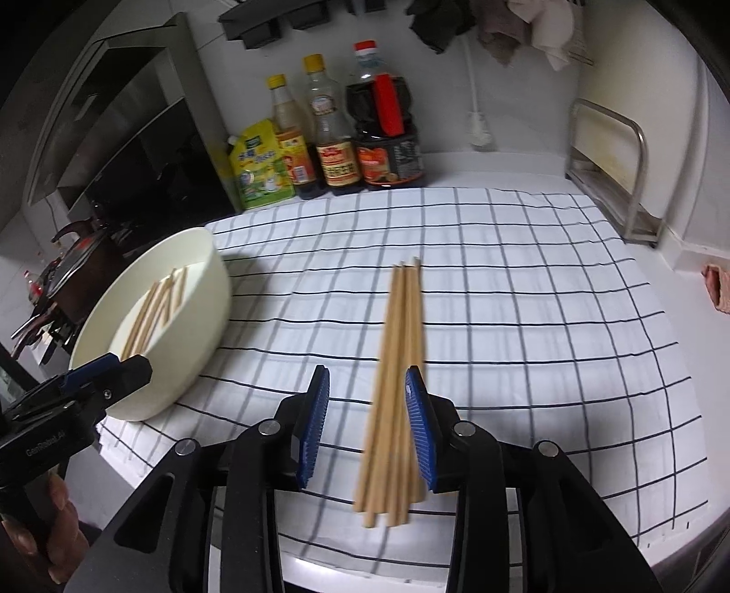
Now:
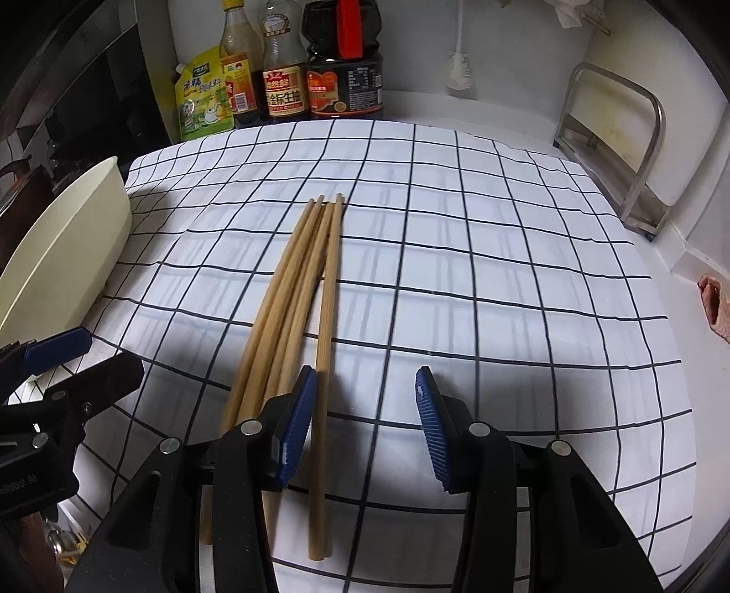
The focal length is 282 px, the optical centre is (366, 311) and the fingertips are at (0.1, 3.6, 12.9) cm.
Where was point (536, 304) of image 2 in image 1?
[561, 322]
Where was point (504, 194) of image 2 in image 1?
[531, 240]
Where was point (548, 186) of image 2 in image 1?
[563, 225]
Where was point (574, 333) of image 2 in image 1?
[589, 336]
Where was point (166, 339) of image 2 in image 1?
[304, 376]
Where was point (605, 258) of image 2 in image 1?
[611, 277]
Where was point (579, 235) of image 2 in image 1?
[589, 262]
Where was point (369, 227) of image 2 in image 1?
[441, 283]
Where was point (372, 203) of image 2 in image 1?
[438, 263]
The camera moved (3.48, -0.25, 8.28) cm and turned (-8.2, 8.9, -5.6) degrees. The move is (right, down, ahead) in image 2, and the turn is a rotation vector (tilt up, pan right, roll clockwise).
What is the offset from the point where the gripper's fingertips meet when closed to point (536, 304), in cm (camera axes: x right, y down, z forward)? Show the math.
Match in image 1: (561, 322)
Lens distortion: too large to triangulate
Depth by eye ≈ 15.5 cm
Right of the camera ≈ 10.7 cm
Down from the camera ≈ -0.4 cm
From the fingertips = (right, down, depth) − fingertips = (10.7, -0.4, 15.5) − (0.1, 3.6, 12.9) = (10.6, -4.0, 2.6) cm
Would closing now pinch that exact spot? no
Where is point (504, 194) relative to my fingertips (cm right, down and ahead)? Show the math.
Match in image 1: (531, 240)
Lens distortion: too large to triangulate
Depth by eye ≈ 21.9 cm
Right of the camera ≈ 12.7 cm
Down from the camera ≈ -10.8 cm
From the fingertips = (right, down, depth) − fingertips = (12.7, -10.8, 21.9) − (0.1, 3.6, 12.9) = (12.6, -14.4, 9.0) cm
Would closing now pinch that exact spot? no
